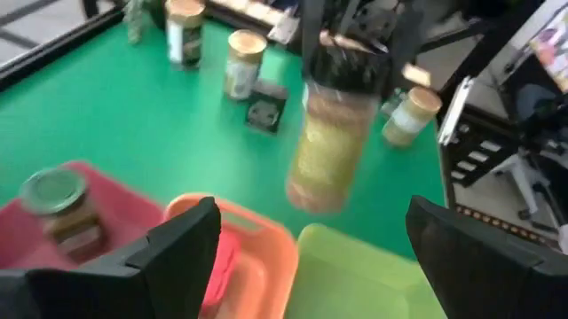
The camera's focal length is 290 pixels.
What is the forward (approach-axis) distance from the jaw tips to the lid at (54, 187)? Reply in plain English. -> Along the gripper's pointing direction, the lid at (54, 187) lies ahead of the fingertips by 4.8 inches.
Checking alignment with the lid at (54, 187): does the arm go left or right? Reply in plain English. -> To grasp the lid at (54, 187), the jaws have to slide left.
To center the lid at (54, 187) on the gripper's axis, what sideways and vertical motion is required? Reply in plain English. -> The in-plane displacement from the gripper axis to the lid at (54, 187) amounts to 8.2 inches left and 1.9 inches down.
